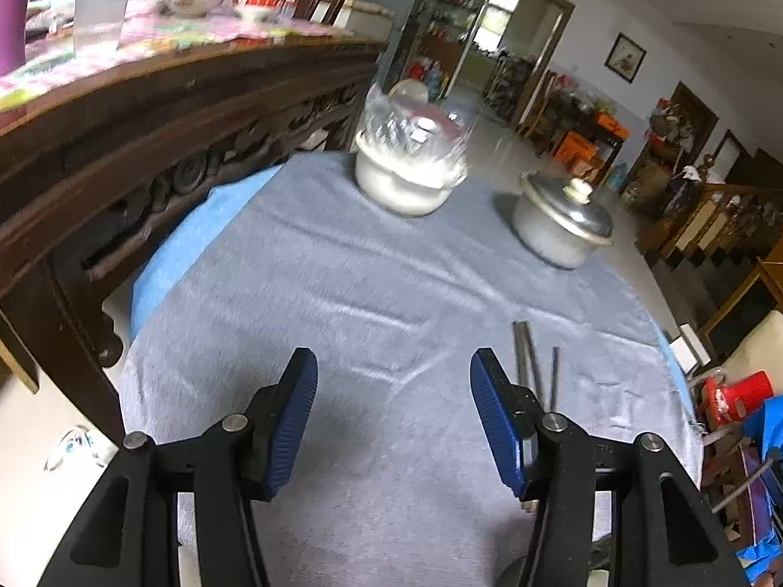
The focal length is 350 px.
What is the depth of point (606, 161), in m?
3.53
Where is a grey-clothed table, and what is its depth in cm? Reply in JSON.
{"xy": [335, 286], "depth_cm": 38.3}
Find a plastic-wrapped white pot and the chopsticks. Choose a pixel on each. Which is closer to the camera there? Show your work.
Plastic-wrapped white pot: pixel (408, 172), depth: about 46.8 cm
Chopsticks: pixel (533, 365), depth: about 39.1 cm
Comparison: 39.1 < 46.8
Closer: chopsticks
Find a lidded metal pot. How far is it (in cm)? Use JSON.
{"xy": [562, 223], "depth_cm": 52.0}
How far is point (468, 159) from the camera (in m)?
2.67
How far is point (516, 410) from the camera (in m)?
0.08
